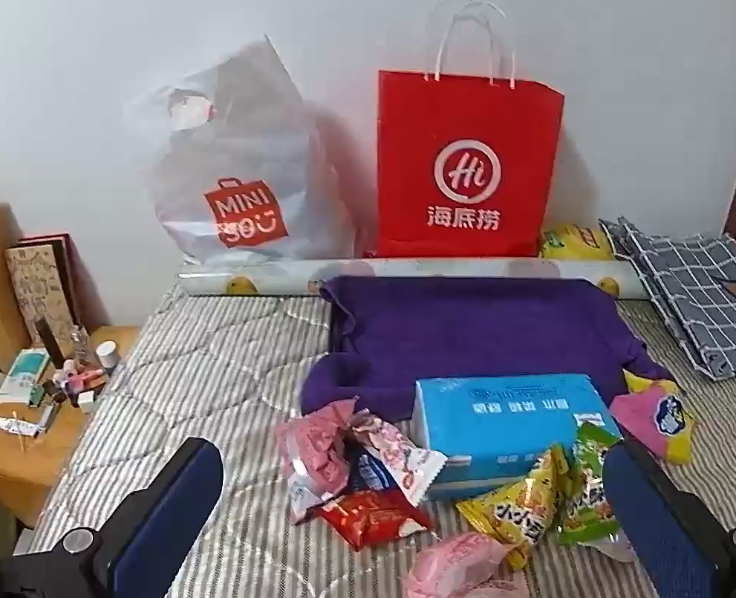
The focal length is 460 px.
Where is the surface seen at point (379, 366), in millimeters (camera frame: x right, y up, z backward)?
(12, -69, -463)

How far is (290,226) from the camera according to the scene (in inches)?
22.18

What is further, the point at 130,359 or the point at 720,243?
the point at 720,243

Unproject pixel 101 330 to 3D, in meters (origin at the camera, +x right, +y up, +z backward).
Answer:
(-0.549, -0.061, -0.822)

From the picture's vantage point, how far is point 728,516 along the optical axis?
0.271 m

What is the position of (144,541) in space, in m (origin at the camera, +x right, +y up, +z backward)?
(-0.043, -0.044, -0.069)

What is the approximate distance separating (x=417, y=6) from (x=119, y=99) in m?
0.468

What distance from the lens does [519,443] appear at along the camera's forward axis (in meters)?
0.303

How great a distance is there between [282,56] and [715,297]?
0.718 m

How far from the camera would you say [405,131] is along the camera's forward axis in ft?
1.763

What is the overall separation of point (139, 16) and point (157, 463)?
2.001 feet

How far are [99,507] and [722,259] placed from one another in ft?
2.909

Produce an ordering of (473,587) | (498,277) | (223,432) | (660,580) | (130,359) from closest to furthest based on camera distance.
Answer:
1. (660,580)
2. (473,587)
3. (223,432)
4. (130,359)
5. (498,277)

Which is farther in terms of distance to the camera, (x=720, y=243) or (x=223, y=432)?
(x=720, y=243)

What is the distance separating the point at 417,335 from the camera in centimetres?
50.7

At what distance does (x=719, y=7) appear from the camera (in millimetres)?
465

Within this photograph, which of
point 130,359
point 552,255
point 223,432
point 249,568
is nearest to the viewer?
point 249,568

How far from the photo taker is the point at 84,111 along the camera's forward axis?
23.71 inches

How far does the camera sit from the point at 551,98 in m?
0.491

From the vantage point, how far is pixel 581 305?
0.541 m

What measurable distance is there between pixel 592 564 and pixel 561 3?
2.231 ft

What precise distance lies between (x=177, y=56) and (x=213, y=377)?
0.467 meters

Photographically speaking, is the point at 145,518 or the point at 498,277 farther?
the point at 498,277
